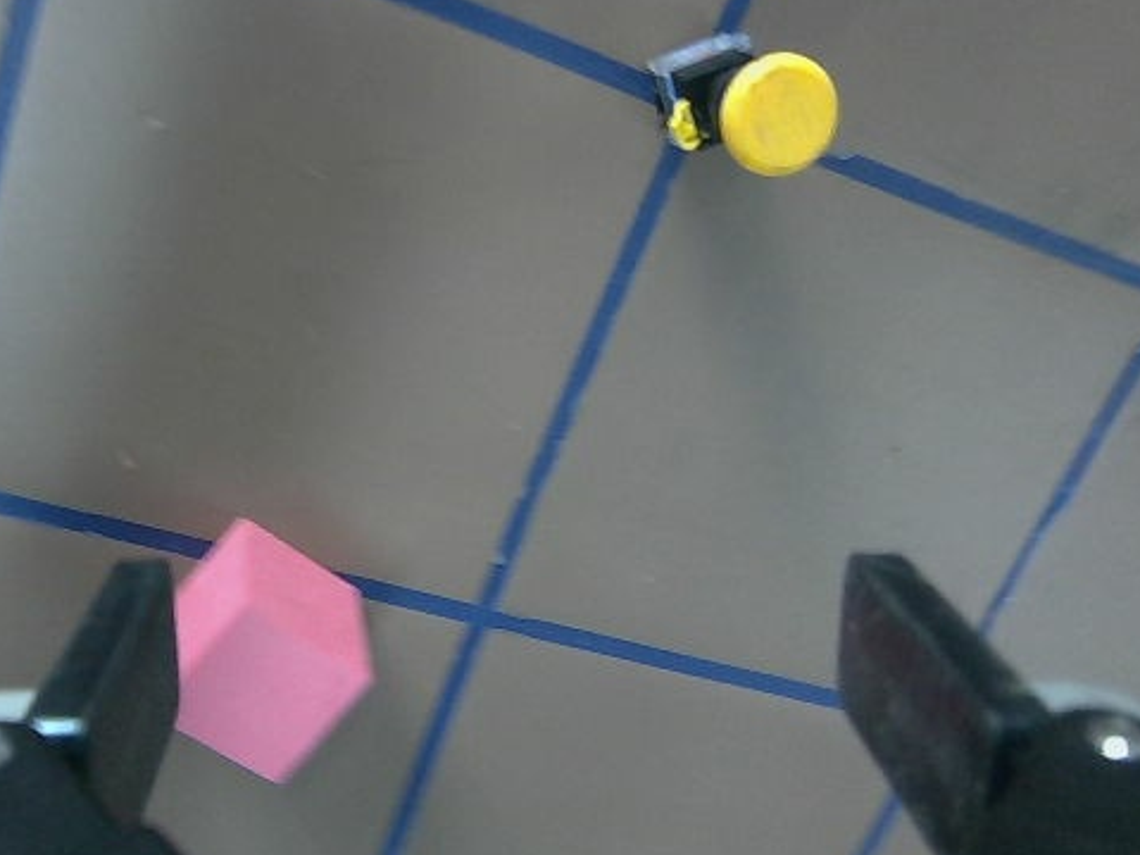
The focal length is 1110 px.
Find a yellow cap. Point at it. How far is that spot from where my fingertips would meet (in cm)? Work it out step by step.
Where the fingertips would meet: pixel (507, 578), depth ≈ 15.9 cm
Yellow cap: pixel (779, 98), depth ≈ 34.7 cm
Forward = object depth - fingertip depth = 34.7 - 15.9 = 18.8 cm
Right of the fingertips ≈ 9.8 cm
Down from the fingertips ≈ -10.4 cm
Total distance = sqrt(forward^2 + right^2 + down^2) = sqrt(18.8^2 + 9.8^2 + (-10.4)^2) = 23.6 cm
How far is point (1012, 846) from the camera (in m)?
0.079
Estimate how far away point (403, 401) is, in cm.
44.8
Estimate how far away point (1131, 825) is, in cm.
8.6
